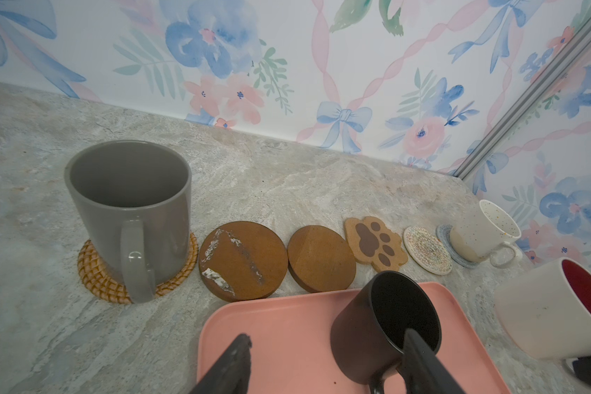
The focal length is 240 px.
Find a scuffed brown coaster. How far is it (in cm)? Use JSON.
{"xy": [243, 260], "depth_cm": 29.7}
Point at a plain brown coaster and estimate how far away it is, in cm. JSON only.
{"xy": [321, 258], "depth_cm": 34.4}
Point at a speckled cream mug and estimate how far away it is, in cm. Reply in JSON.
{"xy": [480, 231], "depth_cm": 44.5}
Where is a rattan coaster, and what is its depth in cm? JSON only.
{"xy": [100, 282], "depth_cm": 23.2}
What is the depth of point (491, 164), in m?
0.76
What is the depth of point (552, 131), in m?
0.63
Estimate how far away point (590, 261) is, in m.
0.55
